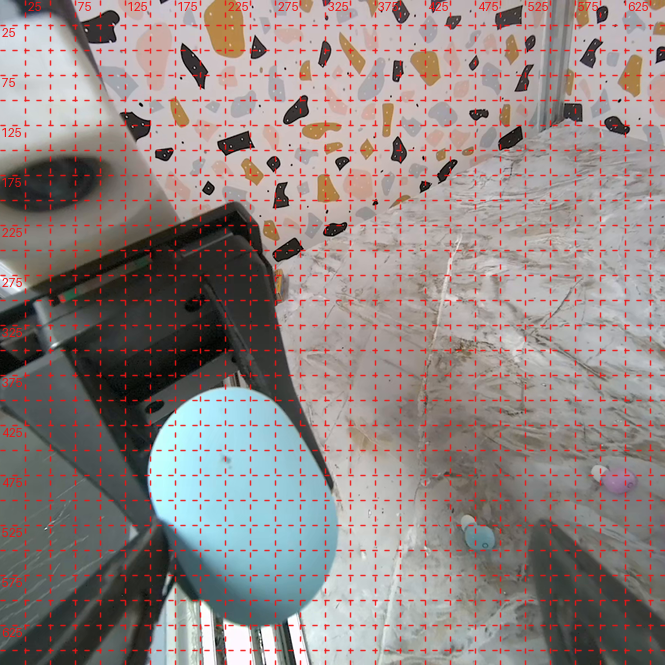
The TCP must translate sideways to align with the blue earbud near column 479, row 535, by ten centimetres to the right.
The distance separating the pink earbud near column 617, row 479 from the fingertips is twenty-eight centimetres.
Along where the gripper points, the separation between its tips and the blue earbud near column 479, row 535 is thirteen centimetres.
